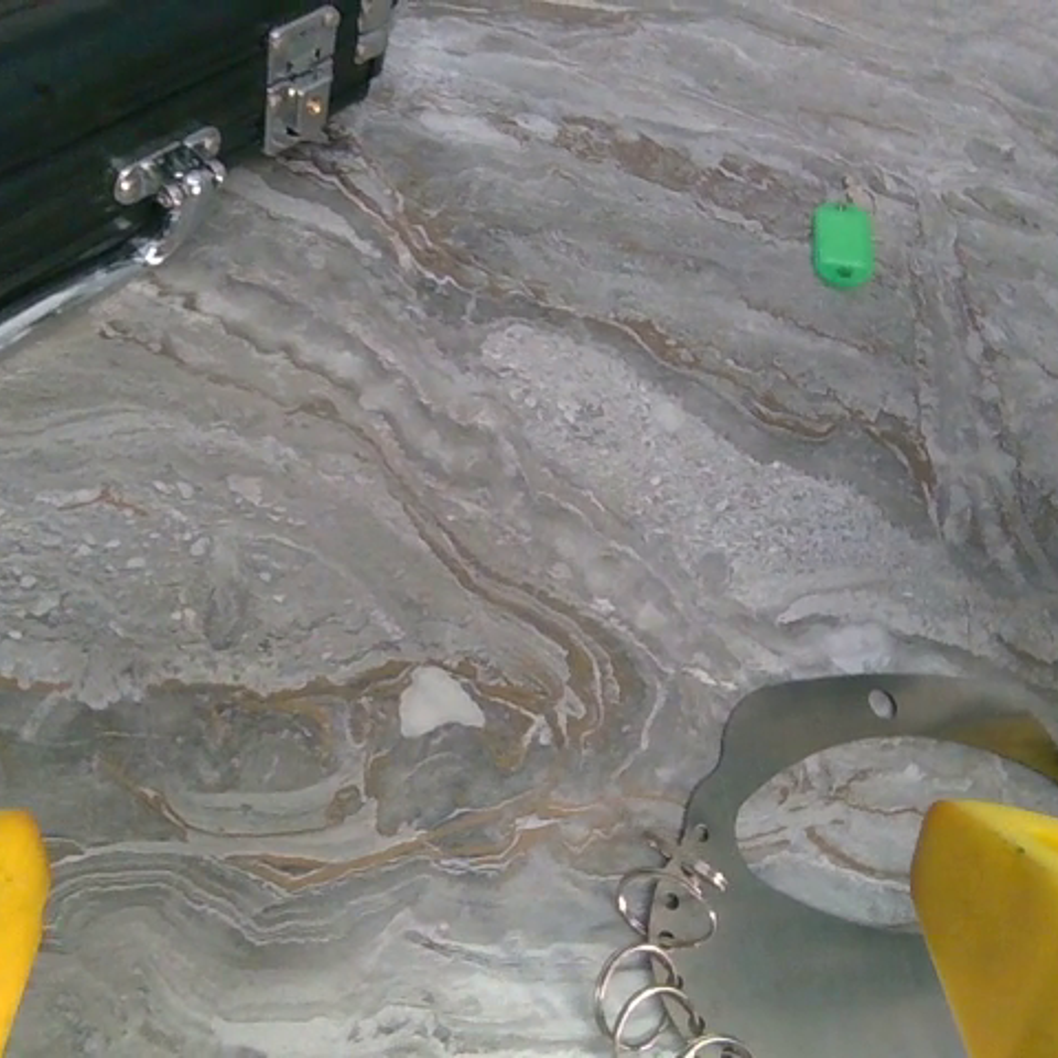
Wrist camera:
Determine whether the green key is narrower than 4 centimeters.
Yes.
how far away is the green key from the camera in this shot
34.7 centimeters.
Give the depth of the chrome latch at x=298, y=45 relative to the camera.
24.2 centimeters.
